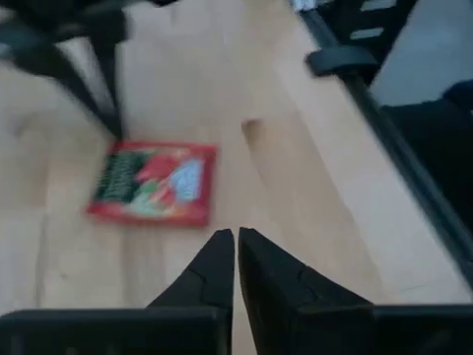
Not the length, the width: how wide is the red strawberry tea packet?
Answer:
About 0.075 m, judging by the image.
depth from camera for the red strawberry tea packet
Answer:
Roughly 0.214 m from the viewpoint.
